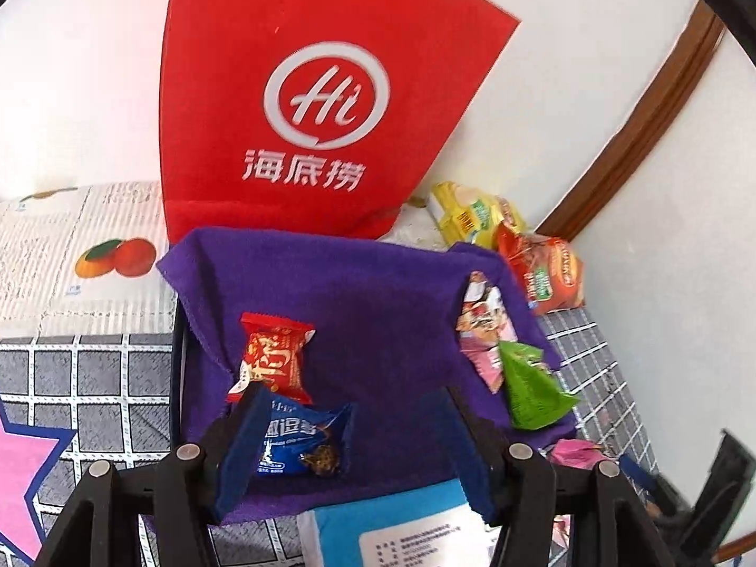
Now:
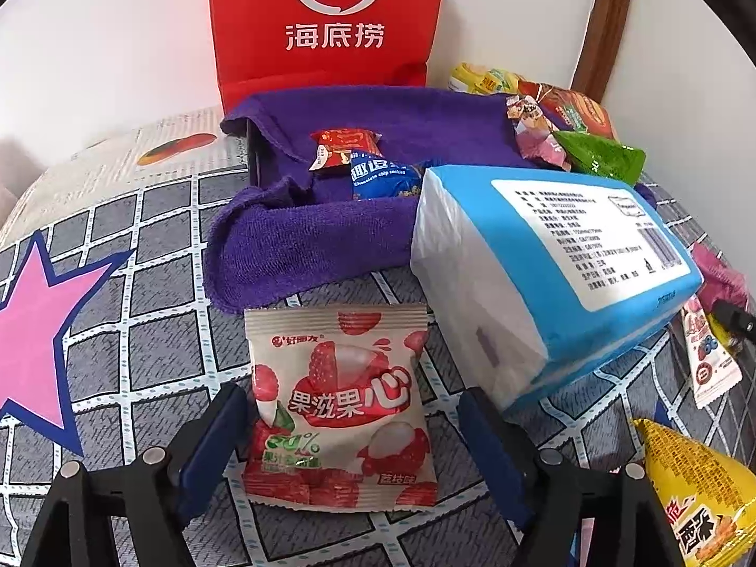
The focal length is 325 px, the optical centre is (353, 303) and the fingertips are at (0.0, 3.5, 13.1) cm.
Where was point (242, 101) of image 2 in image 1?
[180, 243]
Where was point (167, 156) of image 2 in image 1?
[104, 273]
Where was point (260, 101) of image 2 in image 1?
[199, 253]
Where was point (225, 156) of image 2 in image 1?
[157, 307]
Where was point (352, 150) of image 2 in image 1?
[275, 380]
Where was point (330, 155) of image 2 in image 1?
[252, 380]
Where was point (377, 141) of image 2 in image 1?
[304, 352]
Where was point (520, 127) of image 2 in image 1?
[466, 334]
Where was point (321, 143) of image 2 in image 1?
[246, 357]
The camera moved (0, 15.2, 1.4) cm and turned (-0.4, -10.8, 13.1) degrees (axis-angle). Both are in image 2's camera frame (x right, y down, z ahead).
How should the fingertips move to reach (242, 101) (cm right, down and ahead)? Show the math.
Match in image 1: (180, 243)
Lens distortion: too large to triangulate
Depth by eye ≈ 22.6 cm
Right of the camera ≈ -9.5 cm
Down from the camera ≈ -17.3 cm
From the fingertips = (right, down, depth) − fingertips = (-9.5, -17.3, 22.6) − (0.0, 3.5, 13.1) = (-9.5, -20.8, 9.5) cm
If I closed now, would that point be between the fingertips? no
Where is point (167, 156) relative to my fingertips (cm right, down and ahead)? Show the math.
Match in image 1: (104, 273)
Lens distortion: too large to triangulate
Depth by eye ≈ 23.9 cm
Right of the camera ≈ -17.0 cm
Down from the camera ≈ -13.4 cm
From the fingertips = (right, down, depth) − fingertips = (-17.0, -13.4, 23.9) − (0.0, 3.5, 13.1) = (-17.0, -16.9, 10.8) cm
If I closed now, would that point be between the fingertips? no
